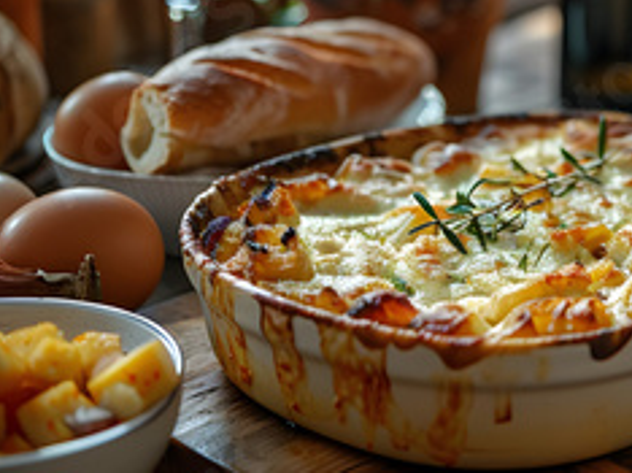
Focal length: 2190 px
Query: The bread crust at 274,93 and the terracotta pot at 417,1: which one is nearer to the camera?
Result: The bread crust.
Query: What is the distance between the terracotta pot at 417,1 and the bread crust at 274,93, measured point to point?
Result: 0.211 meters.
